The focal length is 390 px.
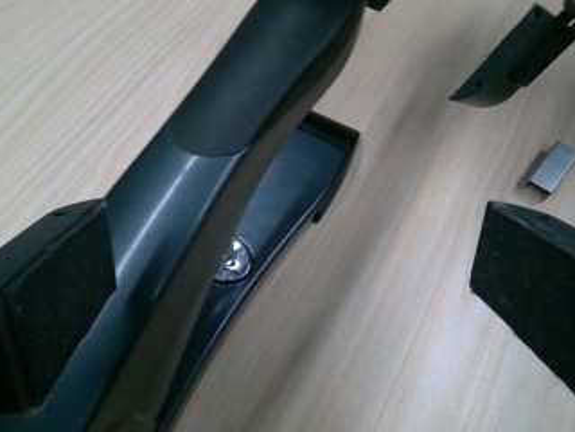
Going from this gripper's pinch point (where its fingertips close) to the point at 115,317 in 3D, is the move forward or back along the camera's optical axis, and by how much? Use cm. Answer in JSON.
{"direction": "back", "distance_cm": 2.7}

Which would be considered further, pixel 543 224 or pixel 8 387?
pixel 543 224

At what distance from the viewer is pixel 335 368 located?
0.171 metres

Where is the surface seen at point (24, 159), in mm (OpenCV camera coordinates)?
(-157, -34, 223)

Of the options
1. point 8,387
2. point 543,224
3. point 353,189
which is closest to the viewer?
point 8,387

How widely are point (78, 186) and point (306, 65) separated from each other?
158mm

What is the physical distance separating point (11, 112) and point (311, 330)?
0.232 m

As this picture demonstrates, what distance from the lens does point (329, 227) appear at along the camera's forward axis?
8.01 inches

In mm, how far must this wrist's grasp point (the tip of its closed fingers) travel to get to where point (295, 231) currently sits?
78

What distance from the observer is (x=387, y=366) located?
6.78 inches

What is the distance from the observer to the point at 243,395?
0.544ft

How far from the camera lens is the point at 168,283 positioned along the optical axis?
10.2cm

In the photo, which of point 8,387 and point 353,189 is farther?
point 353,189

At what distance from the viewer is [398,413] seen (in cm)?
16.4

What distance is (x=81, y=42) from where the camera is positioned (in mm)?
273

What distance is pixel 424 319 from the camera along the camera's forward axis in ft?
0.597

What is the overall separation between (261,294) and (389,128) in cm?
12.4

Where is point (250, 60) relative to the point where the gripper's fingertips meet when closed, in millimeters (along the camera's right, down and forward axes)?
(-15, -50, 9)

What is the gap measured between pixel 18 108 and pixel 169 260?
216mm

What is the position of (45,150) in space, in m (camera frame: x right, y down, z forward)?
(-0.146, -0.040, 0.227)

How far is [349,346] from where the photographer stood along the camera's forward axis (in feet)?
0.577

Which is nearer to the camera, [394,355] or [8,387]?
[8,387]

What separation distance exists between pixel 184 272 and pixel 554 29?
187 millimetres

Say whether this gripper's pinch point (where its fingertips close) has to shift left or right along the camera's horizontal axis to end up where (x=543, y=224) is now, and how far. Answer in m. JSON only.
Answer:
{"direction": "right", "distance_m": 0.050}

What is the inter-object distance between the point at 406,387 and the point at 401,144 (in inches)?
5.11

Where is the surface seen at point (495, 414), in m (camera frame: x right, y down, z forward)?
(0.085, 0.082, 0.164)

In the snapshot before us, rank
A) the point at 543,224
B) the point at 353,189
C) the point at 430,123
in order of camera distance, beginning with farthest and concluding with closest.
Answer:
1. the point at 430,123
2. the point at 353,189
3. the point at 543,224
